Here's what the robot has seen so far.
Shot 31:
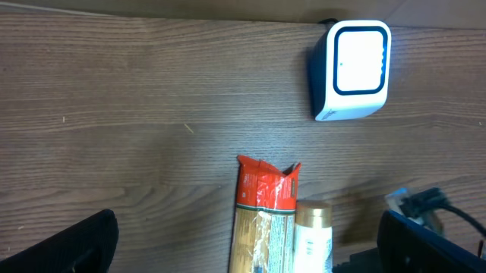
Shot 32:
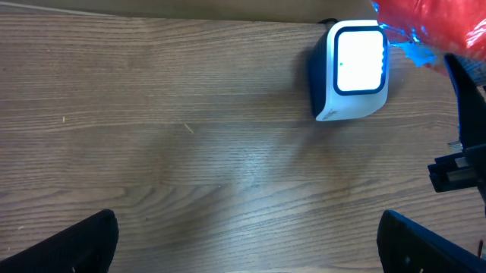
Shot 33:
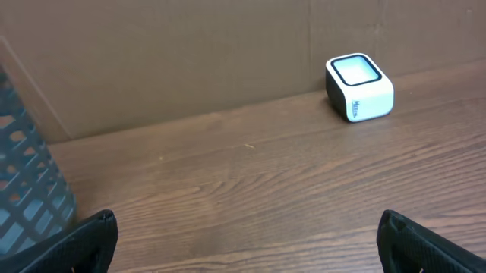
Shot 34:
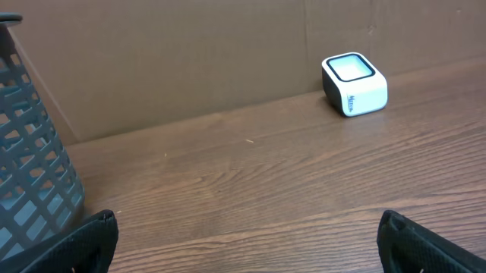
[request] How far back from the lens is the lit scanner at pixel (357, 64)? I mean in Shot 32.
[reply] Somewhere near 318 mm.
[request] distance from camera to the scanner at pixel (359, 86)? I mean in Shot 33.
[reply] 439 mm from the camera.
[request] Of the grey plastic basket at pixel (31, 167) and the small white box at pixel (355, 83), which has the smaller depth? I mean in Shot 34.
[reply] The grey plastic basket.
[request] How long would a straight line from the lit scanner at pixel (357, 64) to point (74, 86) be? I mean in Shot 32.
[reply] Around 393 mm, point to point.
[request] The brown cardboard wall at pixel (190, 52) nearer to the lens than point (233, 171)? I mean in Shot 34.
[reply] No.
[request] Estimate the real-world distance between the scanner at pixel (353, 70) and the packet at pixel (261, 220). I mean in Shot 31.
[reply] I'd say 228 mm.
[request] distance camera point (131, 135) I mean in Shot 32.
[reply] Approximately 350 mm.
